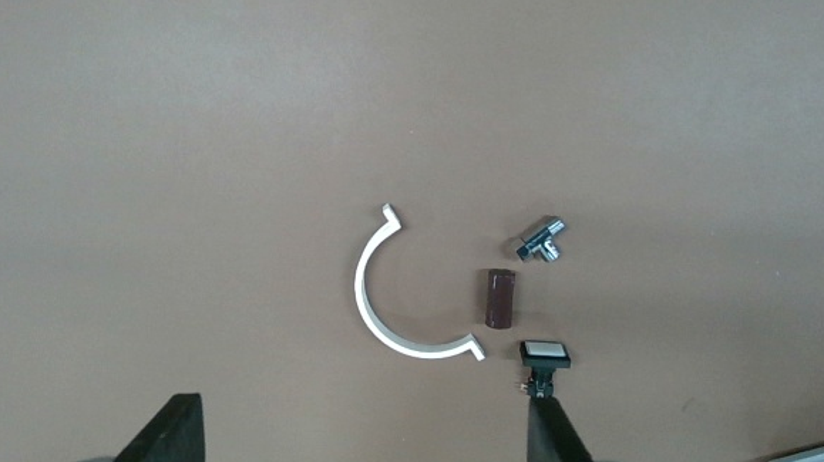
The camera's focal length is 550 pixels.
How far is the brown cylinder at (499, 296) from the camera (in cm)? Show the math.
Real size: about 6.5 cm
Edges: (497, 329), (502, 269)
Apparent size = sqrt((502 - 497)^2 + (329 - 269)^2) = 60 px
Distance = focal length * real size / apparent size = 550 * 6.5 / 60 = 59.6 cm
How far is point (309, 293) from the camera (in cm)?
63.0
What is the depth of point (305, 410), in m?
0.654
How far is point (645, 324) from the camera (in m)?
0.617
